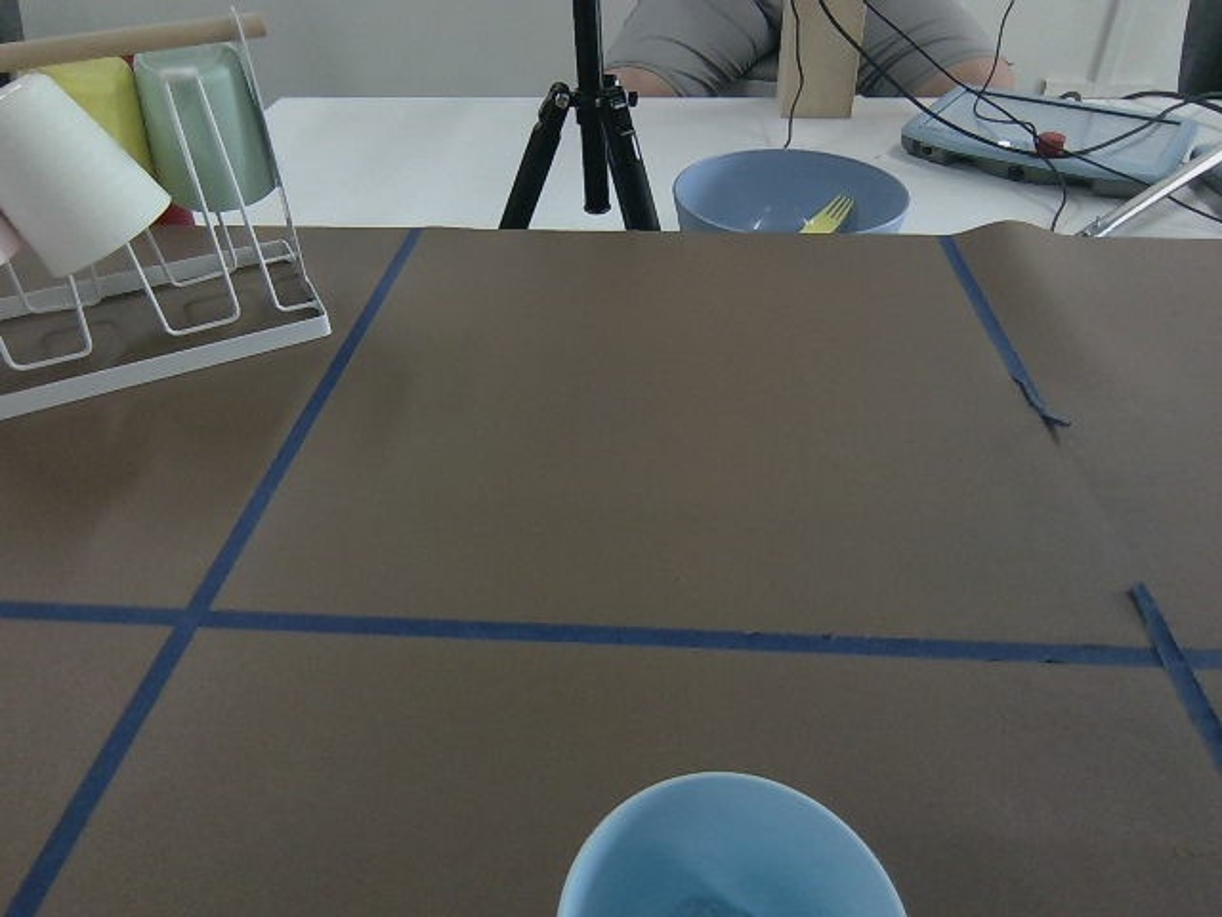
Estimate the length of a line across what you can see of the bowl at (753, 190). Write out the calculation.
True size ≈ 19.7 cm
Edges: (673, 191), (905, 191)
Size in pixels = 905 - 673 = 232 px
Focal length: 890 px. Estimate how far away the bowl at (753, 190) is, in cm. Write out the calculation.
Distance from the camera = focal length · true size / size in pixels = 890 · 19.7 / 232 = 75.6 cm
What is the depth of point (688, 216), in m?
0.720
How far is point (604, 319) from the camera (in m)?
0.568
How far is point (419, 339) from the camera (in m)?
0.553
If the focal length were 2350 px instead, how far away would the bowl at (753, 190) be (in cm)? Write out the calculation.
Distance from the camera = focal length · true size / size in pixels = 2350 · 19.7 / 232 = 199.5 cm
